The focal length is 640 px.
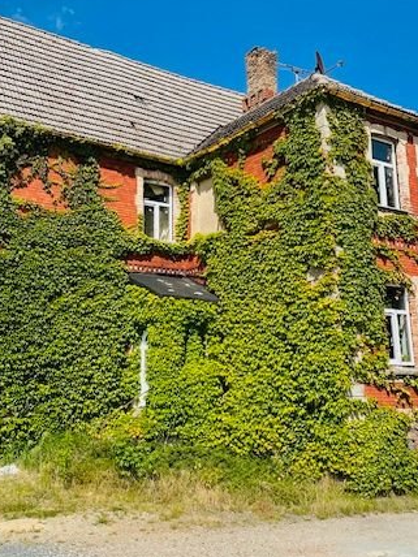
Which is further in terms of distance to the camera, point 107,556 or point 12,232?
point 12,232

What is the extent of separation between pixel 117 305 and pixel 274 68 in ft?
34.7

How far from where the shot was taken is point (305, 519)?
11470 mm

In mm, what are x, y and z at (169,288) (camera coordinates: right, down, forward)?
(-973, 237, 15761)

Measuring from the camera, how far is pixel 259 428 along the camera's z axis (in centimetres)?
1448

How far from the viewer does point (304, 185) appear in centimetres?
1464

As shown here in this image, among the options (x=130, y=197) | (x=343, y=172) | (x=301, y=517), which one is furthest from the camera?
(x=130, y=197)

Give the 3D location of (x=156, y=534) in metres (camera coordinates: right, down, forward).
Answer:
(-0.82, 3.98, 10.06)

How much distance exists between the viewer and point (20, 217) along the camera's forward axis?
14993 millimetres

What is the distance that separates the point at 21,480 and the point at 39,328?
140 inches

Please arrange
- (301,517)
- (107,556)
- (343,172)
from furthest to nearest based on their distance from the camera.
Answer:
(343,172) > (301,517) > (107,556)

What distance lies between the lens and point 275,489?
1283 cm

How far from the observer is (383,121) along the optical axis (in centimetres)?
1586

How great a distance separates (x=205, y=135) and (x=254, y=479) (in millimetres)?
11295

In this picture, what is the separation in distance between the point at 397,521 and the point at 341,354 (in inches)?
129

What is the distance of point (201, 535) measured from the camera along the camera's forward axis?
10.1 m

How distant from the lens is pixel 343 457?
13.1 metres

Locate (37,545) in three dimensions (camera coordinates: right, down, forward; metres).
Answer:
(-2.47, 3.83, 9.15)

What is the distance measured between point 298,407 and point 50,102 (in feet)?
34.6

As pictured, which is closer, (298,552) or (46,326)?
(298,552)

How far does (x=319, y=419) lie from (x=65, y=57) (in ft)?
44.8

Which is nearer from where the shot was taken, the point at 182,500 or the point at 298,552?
the point at 298,552

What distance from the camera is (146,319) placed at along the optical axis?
15563 millimetres
